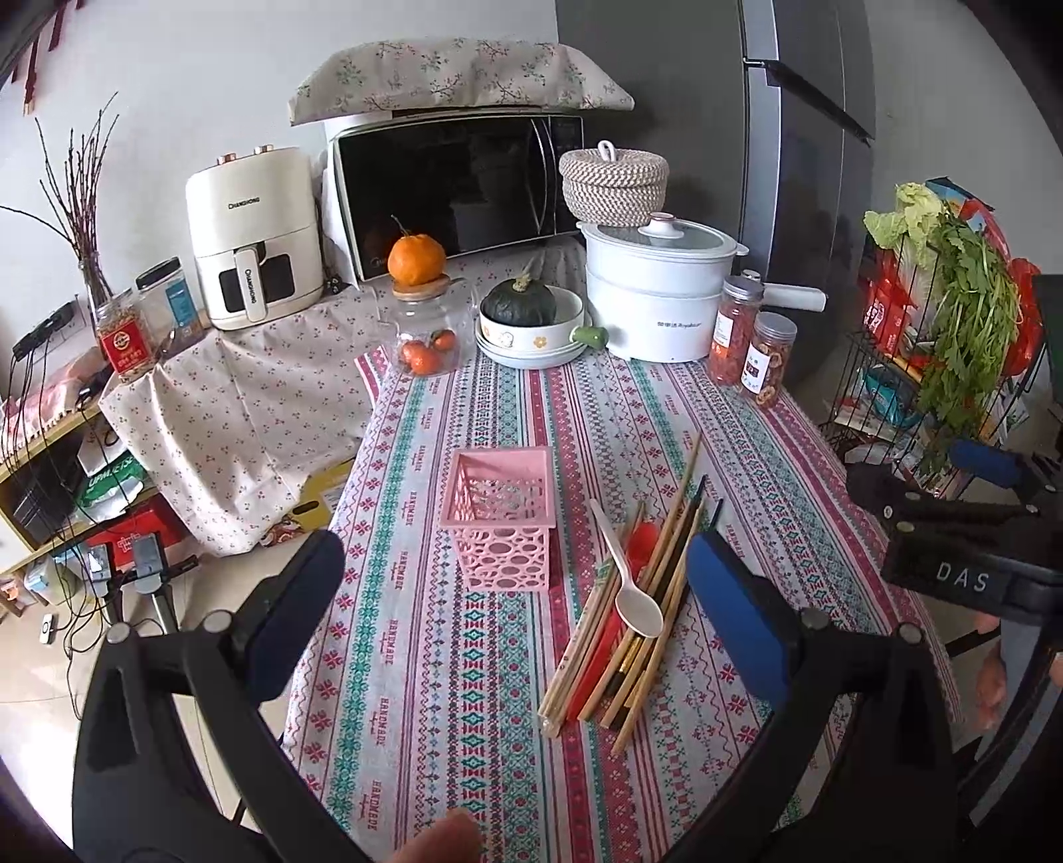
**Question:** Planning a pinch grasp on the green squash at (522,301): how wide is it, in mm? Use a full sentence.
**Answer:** The estimated width of the green squash at (522,301) is 100mm.

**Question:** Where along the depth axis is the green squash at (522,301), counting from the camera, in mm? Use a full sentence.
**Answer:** Along the camera's viewing axis, the green squash at (522,301) is 538mm out.

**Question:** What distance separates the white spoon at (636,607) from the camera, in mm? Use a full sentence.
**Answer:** The depth of the white spoon at (636,607) is 282mm.

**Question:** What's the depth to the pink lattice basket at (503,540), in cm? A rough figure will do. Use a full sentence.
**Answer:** From the viewpoint of this photo, the pink lattice basket at (503,540) is 27cm away.

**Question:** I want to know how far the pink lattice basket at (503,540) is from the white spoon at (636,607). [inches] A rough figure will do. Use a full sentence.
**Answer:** The estimated distance from the white spoon at (636,607) to the pink lattice basket at (503,540) is 5in.

